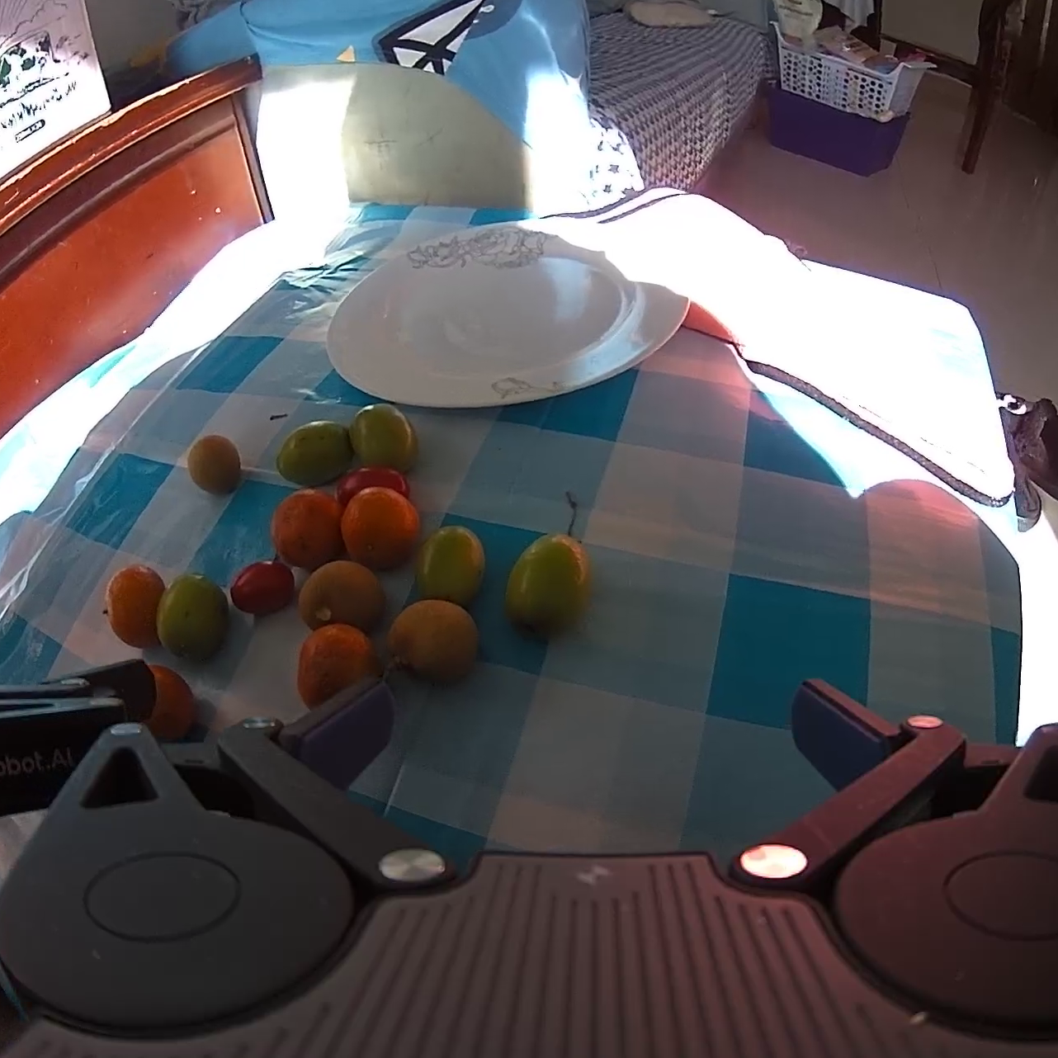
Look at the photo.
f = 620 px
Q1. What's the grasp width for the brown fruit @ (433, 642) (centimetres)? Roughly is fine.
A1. 3

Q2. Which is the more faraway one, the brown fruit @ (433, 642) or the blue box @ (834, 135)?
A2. blue box

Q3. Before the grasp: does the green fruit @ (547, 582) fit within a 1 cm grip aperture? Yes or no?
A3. No.

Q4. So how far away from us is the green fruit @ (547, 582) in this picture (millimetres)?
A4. 199

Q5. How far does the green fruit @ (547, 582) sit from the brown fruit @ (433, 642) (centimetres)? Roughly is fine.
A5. 4

